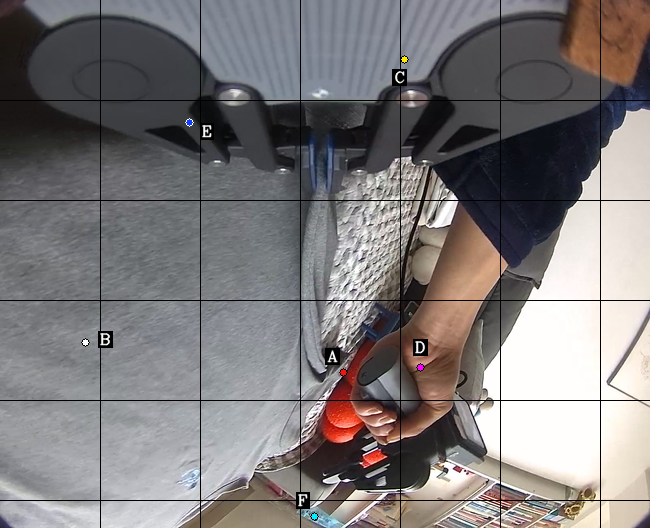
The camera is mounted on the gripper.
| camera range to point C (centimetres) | 4.5 |
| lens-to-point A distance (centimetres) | 62.4 |
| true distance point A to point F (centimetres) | 143.6 |
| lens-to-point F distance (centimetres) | 129.1 |
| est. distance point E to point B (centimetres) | 11.8 |
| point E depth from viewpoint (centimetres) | 6.2 |
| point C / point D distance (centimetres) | 23.9 |
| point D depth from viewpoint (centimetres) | 23.5 |
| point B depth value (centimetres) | 10.7 |
